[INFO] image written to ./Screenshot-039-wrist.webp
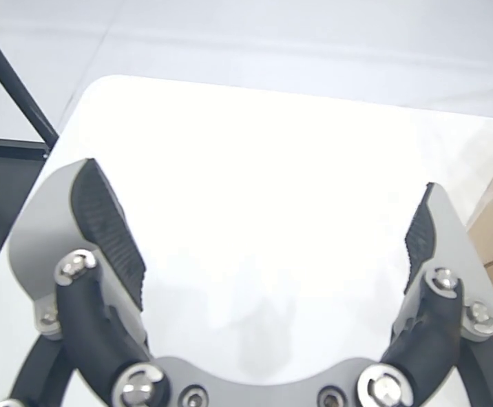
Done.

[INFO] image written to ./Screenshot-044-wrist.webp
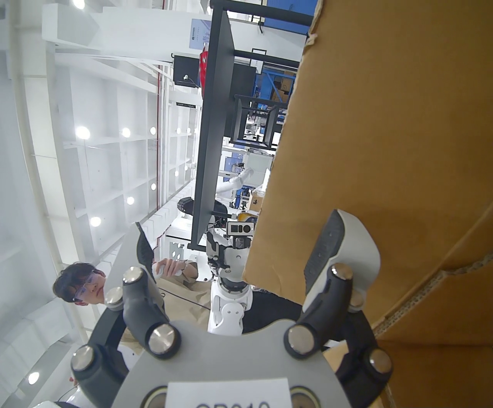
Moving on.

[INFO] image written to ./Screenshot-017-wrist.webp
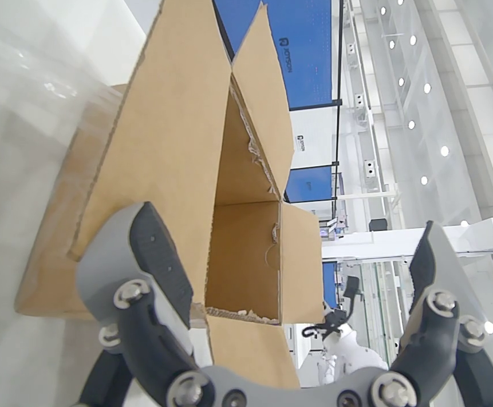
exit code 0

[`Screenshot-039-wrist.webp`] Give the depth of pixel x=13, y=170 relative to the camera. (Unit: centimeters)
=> 60.2 cm.
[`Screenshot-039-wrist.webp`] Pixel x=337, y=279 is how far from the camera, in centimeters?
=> Estimated at 27.9 cm.
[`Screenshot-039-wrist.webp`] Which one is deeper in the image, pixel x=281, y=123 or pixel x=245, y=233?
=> Farther: pixel x=281, y=123
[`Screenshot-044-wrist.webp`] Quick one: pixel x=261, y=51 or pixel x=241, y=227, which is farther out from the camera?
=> Farther: pixel x=261, y=51
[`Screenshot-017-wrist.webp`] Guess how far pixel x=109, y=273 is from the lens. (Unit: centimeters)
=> Somewhere near 9.1 cm.
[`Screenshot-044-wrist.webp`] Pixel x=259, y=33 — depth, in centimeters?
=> The camera is 312.7 cm from pixel x=259, y=33.
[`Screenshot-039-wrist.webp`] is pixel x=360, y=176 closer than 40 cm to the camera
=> Yes.
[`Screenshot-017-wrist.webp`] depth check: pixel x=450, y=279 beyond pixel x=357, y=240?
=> No.
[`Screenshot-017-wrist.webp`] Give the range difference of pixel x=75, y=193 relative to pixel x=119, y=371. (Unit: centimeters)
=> Around 18.1 cm, I think.
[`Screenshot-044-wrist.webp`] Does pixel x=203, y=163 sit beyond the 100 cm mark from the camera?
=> No.
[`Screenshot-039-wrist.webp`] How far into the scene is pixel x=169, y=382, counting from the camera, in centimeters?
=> Somewhere near 6.8 cm.
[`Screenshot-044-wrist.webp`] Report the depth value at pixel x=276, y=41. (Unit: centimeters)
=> Pixel x=276, y=41 sits about 317.6 cm away.
